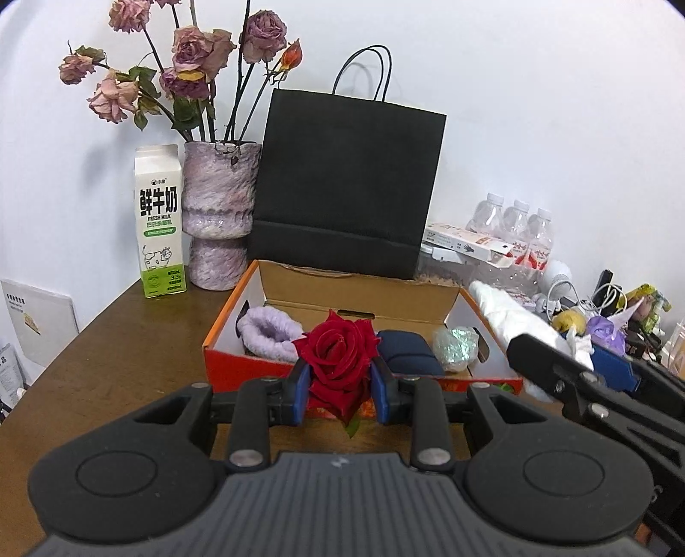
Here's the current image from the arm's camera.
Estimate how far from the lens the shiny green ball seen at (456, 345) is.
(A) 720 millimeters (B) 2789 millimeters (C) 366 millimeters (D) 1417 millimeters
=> (C)
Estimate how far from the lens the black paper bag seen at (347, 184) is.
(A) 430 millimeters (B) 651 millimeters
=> (A)
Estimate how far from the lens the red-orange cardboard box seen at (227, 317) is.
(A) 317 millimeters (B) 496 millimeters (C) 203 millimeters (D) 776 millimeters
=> (A)
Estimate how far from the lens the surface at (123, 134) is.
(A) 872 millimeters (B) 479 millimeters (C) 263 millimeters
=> (B)
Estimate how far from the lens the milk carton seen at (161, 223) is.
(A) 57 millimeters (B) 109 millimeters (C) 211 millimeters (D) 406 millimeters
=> (D)
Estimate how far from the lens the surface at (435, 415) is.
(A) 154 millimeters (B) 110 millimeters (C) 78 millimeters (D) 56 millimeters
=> (C)
